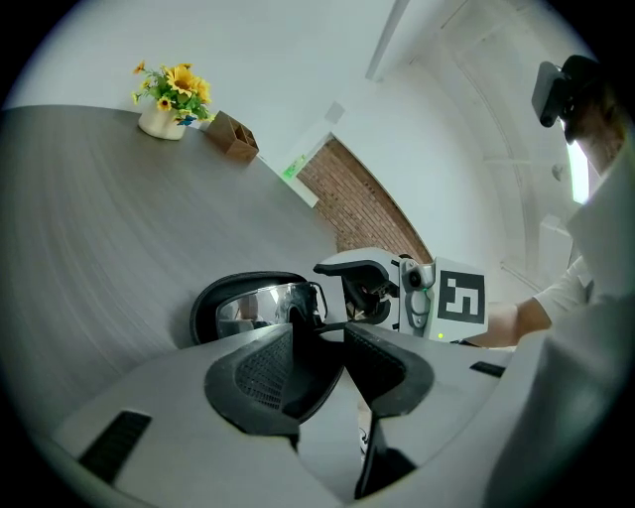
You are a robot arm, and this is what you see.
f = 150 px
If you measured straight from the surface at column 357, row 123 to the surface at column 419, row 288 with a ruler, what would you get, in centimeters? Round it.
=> 189 cm
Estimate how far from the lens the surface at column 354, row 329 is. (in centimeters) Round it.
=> 9 cm
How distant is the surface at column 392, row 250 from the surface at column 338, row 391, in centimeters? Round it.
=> 224 cm
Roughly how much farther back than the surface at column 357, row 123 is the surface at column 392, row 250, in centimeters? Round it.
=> 78 cm
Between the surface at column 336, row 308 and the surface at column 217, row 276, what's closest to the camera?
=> the surface at column 217, row 276
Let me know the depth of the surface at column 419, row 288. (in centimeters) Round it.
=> 14 cm
